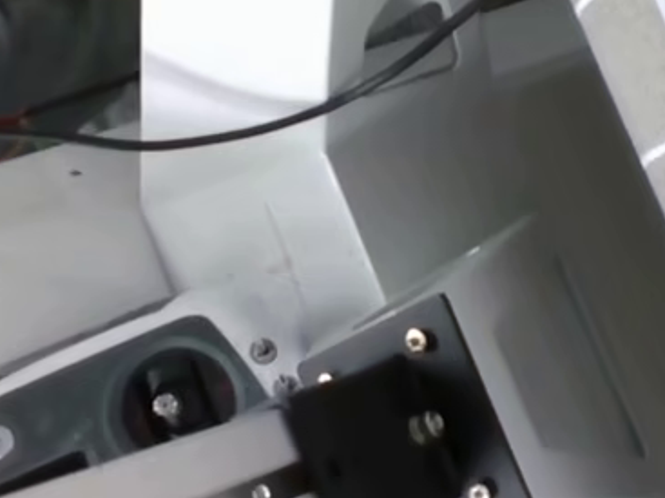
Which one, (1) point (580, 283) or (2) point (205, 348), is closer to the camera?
(2) point (205, 348)

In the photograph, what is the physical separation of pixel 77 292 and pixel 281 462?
283 mm

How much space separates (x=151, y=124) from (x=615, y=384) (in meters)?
0.26

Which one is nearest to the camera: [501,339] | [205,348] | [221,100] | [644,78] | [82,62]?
[644,78]

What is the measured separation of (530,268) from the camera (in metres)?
0.48

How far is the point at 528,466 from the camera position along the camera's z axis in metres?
0.34

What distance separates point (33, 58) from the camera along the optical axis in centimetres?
119.7

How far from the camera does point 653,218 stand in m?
0.59

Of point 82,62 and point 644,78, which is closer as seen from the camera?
point 644,78

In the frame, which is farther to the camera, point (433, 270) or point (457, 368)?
point (433, 270)

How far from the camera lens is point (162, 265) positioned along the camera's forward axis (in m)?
0.57

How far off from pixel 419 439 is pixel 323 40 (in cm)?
19.4

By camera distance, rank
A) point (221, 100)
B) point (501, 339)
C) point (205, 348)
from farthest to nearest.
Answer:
point (221, 100), point (205, 348), point (501, 339)

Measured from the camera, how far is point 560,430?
0.40 meters

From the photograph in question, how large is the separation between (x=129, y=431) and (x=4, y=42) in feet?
2.69

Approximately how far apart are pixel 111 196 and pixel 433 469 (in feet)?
1.01

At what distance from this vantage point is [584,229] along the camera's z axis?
0.57 metres

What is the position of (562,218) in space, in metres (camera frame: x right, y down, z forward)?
(0.119, -0.016, 0.563)

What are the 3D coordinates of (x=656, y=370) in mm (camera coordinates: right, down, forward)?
(163, 61, 545)

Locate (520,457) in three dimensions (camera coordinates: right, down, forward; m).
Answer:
(0.058, 0.064, 0.336)

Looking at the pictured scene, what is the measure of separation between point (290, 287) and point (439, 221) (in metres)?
0.08

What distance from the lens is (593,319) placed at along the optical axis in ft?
1.77

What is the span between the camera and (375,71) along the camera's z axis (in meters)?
0.49
